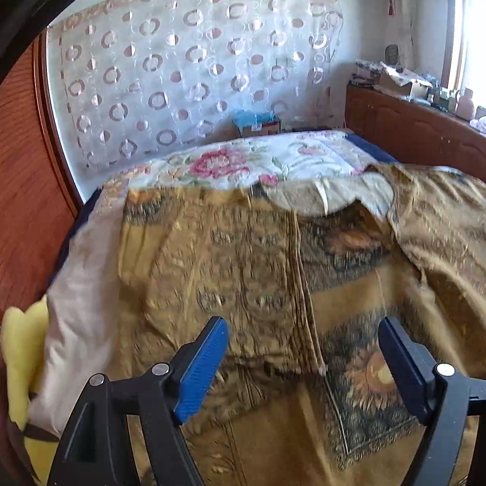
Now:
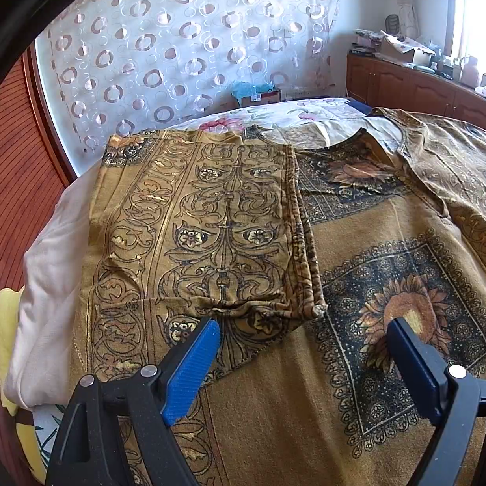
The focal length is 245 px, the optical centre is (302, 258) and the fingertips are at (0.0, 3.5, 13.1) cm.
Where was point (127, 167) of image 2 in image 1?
[149, 227]
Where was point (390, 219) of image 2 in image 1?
[374, 289]
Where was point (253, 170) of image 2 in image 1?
[261, 237]
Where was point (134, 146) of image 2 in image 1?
[152, 203]
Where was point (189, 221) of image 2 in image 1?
[209, 286]
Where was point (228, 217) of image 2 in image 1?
[242, 283]
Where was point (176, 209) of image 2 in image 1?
[197, 274]
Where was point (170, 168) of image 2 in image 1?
[188, 232]
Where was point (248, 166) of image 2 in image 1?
[256, 233]
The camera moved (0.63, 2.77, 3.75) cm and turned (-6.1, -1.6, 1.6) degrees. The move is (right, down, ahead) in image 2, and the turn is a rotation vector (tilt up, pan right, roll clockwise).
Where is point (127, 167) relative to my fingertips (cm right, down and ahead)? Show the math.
Same point in image 1: (149, 227)
Lens distortion: too large to triangulate
Depth by eye ≈ 14.5 cm
Right of the camera ≈ -13.7 cm
Down from the camera ≈ -7.1 cm
Offset = (right, down, depth) − fingertips = (-13.7, -7.1, 14.5) − (0.0, 3.5, 13.1) = (-13.7, -10.6, 1.4) cm
Between the fingers? no
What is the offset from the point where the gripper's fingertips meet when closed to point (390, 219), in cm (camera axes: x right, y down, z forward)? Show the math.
Same point in image 1: (374, 289)
Lens distortion: small
Without the rotation = (374, 289) rotated by (6.1, 1.6, -1.6) degrees = (381, 261)
Disparity in y = 261 − 219 = 42 px
Pixels from centre = 261 − 258 = 3 px
Depth = (focal length × move down − pixels from centre × move ahead) ÷ disparity = (245 × 2.77 − 3 × 3.75) ÷ 42 = (678.65 − 11.25) ÷ 42 = 667.4 ÷ 42 = 15.9 cm
Right of the camera ≈ 6.0 cm
Down from the camera ≈ -2.7 cm
Offset = (right, down, depth) − fingertips = (6.0, -2.7, 15.9) − (0.0, 3.5, 13.1) = (6.0, -6.2, 2.8) cm
Between the fingers? no
